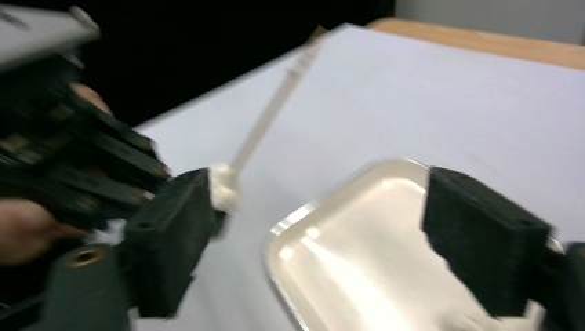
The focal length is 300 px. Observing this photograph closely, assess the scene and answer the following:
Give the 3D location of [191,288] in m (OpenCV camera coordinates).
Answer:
(-0.080, 0.098, 0.237)

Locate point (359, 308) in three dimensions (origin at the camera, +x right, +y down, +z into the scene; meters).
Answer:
(0.043, 0.092, 0.192)

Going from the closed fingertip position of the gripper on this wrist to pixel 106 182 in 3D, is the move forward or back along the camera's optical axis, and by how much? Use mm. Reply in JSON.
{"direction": "forward", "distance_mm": 47}

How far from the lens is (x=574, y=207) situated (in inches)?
8.07

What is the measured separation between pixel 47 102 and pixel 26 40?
0.114 ft

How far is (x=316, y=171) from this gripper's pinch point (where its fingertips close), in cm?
18.7

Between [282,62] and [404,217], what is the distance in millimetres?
387

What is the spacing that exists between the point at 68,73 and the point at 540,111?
371 mm

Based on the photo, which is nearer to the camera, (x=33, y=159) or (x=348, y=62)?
(x=33, y=159)

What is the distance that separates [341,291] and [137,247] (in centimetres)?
16.9

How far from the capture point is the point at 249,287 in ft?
0.738

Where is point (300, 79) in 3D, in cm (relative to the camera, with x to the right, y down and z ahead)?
(1.3, -13.2, 46.1)

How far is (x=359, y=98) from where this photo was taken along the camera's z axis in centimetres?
37.8

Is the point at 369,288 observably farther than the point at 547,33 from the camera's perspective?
No

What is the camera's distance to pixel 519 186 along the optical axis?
0.747 feet

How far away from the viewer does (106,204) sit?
0.509ft

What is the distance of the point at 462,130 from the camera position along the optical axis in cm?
28.9

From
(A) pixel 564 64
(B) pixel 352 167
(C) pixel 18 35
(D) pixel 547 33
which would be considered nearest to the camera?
(C) pixel 18 35

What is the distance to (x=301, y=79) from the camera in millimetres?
459

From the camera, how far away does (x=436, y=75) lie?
0.372m

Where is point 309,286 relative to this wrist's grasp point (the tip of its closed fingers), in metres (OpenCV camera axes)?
(0.004, 0.079, 0.099)

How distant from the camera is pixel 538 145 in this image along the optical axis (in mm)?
251

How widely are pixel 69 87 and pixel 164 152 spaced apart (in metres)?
0.248

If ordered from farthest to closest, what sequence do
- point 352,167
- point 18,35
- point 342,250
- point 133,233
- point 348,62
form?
point 348,62
point 352,167
point 342,250
point 18,35
point 133,233

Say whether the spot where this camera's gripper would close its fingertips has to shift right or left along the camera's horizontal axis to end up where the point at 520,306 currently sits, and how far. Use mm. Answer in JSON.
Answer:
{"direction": "right", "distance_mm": 43}

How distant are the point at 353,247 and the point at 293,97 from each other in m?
0.259

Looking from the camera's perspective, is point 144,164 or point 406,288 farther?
point 406,288
